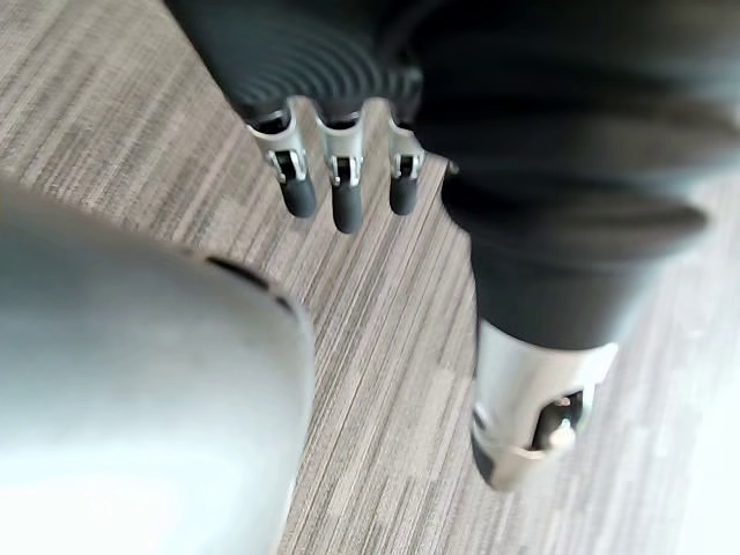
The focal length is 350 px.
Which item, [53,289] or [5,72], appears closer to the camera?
[53,289]

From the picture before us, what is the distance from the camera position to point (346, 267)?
656 millimetres

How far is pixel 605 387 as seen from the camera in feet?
3.319

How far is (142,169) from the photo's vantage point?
0.511 m

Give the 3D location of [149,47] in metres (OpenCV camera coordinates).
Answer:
(-0.340, -0.355, 0.522)

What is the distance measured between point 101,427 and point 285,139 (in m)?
0.121

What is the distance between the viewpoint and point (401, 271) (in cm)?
71.1

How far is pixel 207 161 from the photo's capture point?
1.809 ft

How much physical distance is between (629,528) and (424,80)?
144.7 cm

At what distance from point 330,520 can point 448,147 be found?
2.349ft

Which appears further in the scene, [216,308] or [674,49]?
[216,308]

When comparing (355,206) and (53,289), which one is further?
(355,206)

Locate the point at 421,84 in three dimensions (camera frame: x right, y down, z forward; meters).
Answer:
(0.008, -0.038, 0.066)

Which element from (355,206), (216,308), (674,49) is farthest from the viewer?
(355,206)

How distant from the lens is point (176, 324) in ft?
0.293

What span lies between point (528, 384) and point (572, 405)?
13 mm

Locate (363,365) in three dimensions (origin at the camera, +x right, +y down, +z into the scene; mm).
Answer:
(-29, 148, 664)

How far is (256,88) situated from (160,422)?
0.259ft

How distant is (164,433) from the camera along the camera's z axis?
0.081 meters

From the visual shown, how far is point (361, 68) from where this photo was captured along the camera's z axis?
6.9cm

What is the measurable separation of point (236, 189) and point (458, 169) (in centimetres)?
57.4

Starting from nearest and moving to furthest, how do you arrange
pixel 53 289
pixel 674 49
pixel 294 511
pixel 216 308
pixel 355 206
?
1. pixel 674 49
2. pixel 53 289
3. pixel 216 308
4. pixel 355 206
5. pixel 294 511

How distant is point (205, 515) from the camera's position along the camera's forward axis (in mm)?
87
